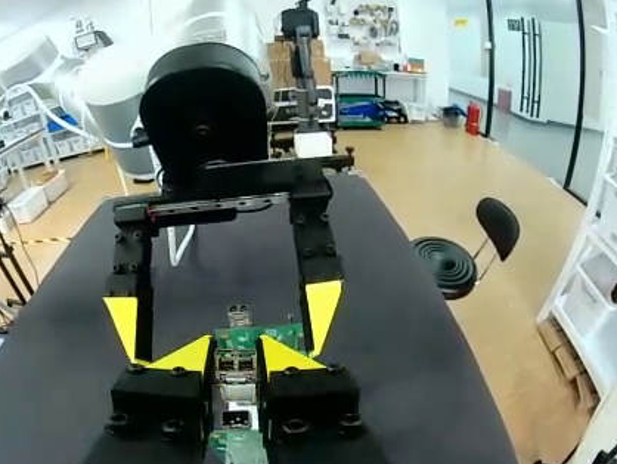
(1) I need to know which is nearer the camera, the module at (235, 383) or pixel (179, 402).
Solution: pixel (179, 402)
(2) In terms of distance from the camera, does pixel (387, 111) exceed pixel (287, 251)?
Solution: yes
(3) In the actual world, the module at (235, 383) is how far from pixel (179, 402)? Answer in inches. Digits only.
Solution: 1.6
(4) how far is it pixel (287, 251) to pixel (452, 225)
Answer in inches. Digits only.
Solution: 70.0
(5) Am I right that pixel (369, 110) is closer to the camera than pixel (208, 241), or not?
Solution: no
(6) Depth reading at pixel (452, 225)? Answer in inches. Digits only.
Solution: 77.5
